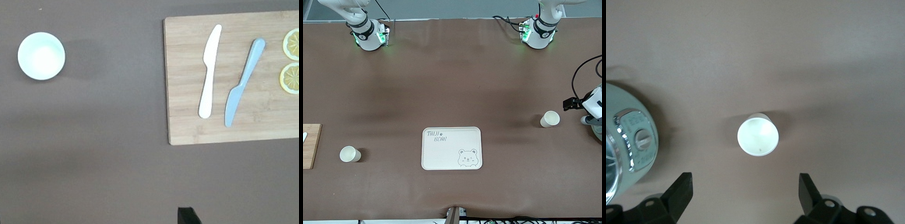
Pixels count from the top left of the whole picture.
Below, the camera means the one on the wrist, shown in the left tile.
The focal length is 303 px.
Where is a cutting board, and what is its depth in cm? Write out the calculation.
Location: (278, 114)
Endpoints: (251, 12), (258, 139)
Apparent size = √((258 − 251)² + (139 − 12)²) = 127 px
Real size ≈ 23.6 cm
Depth = focal length × real size ÷ apparent size = 303 × 23.6 ÷ 127 = 56.3 cm
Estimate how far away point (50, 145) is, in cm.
57.7
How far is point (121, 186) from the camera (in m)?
0.583
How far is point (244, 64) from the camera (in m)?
0.552
